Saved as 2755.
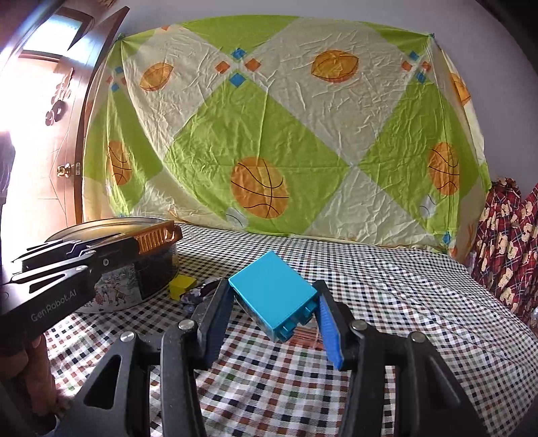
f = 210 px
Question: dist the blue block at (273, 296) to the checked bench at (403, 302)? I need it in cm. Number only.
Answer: 26.1

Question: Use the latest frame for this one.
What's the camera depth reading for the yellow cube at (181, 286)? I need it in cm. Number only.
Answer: 23.6

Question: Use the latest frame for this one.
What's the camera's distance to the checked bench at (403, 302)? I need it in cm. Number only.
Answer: 25.3

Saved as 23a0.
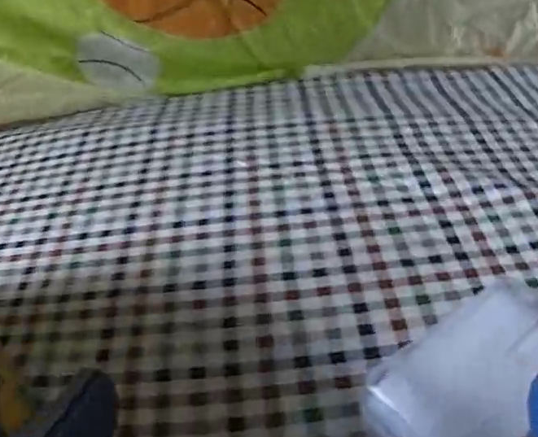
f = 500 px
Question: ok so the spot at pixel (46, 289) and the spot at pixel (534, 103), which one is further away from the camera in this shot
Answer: spot at pixel (534, 103)

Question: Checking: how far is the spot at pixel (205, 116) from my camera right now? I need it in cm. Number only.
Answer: 36.7

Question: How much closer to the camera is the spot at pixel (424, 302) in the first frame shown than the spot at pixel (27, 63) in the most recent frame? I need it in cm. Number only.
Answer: 9.9

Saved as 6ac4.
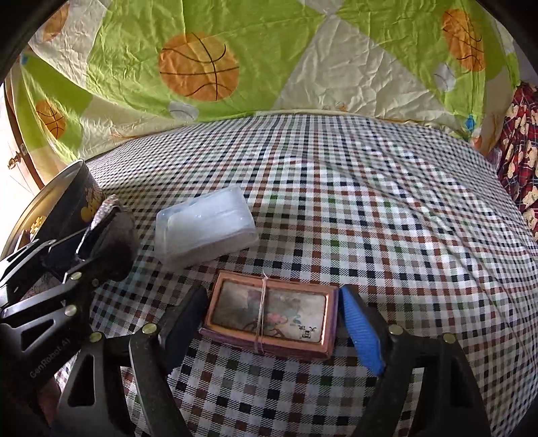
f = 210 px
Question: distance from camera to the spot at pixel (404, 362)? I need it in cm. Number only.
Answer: 5.0

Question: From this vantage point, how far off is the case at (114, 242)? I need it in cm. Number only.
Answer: 10.6

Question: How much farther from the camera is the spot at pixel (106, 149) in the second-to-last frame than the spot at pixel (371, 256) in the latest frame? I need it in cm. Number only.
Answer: 19.8

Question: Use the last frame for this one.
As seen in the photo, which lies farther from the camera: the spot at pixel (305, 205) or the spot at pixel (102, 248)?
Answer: spot at pixel (305, 205)

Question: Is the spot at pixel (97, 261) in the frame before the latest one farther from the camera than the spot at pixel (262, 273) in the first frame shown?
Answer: Yes

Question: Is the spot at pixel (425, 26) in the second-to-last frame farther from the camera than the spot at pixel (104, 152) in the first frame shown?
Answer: No

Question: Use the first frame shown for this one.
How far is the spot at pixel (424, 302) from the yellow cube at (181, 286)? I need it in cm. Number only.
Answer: 36.7

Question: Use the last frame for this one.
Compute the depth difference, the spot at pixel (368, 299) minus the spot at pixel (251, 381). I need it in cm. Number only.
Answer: 2.7

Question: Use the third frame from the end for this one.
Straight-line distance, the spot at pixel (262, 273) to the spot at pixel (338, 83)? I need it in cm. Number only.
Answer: 55.7

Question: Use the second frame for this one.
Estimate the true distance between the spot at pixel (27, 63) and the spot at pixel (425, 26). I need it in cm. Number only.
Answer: 32.7

